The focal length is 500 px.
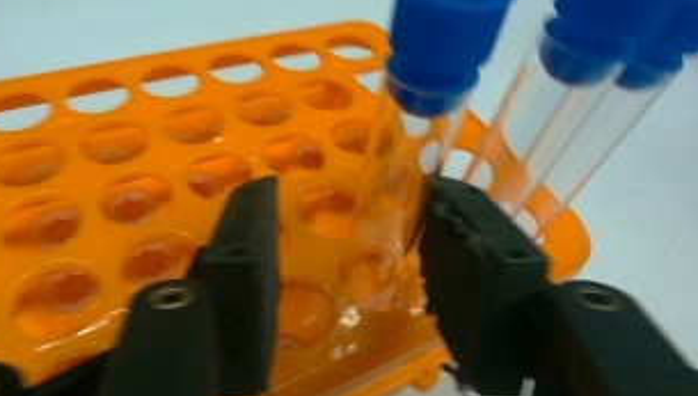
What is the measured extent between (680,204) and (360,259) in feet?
0.609

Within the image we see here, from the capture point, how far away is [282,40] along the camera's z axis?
18.0 cm

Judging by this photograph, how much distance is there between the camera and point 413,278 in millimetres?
114

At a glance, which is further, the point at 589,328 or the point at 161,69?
the point at 161,69

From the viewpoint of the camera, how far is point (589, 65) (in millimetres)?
80

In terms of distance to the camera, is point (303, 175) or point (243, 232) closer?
point (243, 232)

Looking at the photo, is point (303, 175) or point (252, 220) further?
point (303, 175)

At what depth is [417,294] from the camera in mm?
117

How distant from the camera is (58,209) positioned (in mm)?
119

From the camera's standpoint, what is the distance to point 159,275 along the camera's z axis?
0.118 m

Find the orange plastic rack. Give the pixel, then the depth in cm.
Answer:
(49, 211), 11.9 cm

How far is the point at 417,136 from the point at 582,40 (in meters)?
0.028

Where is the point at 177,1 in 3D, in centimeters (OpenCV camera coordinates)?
(-9.9, -11.3, 27.7)

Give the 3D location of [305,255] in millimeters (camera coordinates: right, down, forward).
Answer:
(-11, 14, 121)

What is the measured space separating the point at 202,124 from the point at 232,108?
0.011 meters

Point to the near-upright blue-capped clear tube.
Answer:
(415, 143)

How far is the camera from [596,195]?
0.227 m

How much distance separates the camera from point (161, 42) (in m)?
0.249

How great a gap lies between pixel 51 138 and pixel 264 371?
0.098 metres
